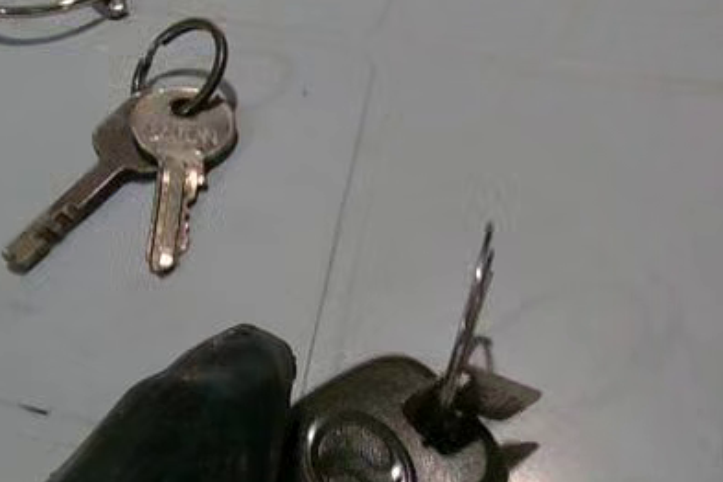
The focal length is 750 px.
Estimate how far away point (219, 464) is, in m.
0.076
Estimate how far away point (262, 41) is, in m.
0.186
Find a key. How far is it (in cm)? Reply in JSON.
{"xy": [120, 159], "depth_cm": 15.5}
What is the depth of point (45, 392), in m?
0.129
